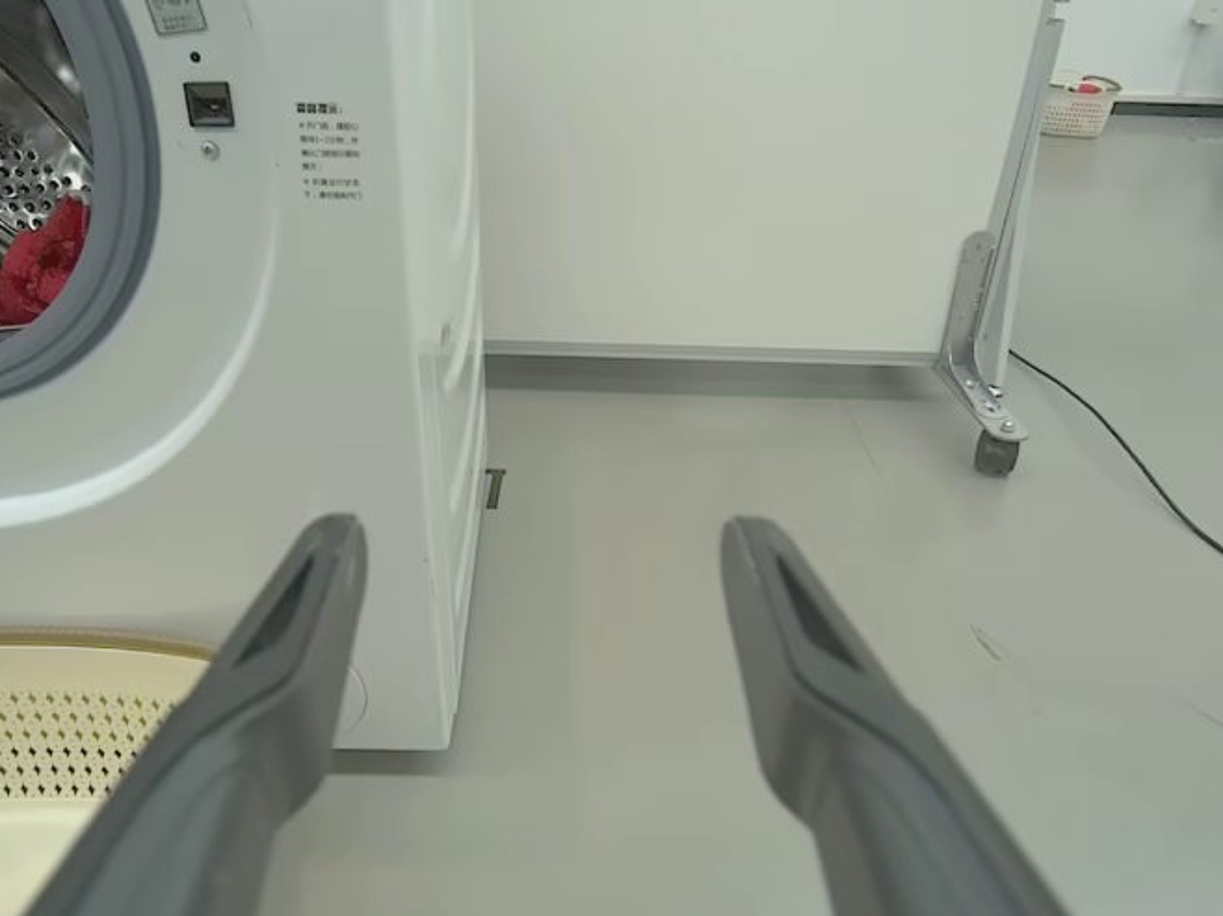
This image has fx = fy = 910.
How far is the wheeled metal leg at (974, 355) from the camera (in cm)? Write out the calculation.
True size ≈ 27.2 cm
Opposite edges: (961, 252), (991, 475)
Size in the image = √((991 - 961)² + (475 - 252)²) = 225 px
Depth = focal length × true size / size in the image = 910 × 27.2 / 225 = 110.0 cm
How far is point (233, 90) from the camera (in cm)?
43.1
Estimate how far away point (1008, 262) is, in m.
1.07
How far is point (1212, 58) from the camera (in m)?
2.95
